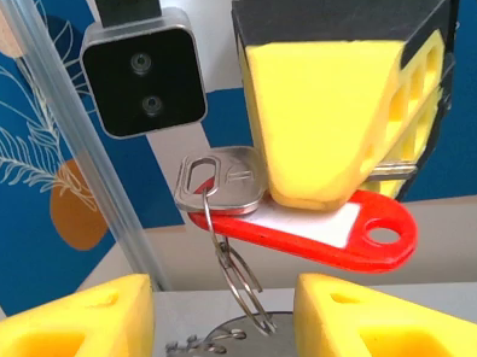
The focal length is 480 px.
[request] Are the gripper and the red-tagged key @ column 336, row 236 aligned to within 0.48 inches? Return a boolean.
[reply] False
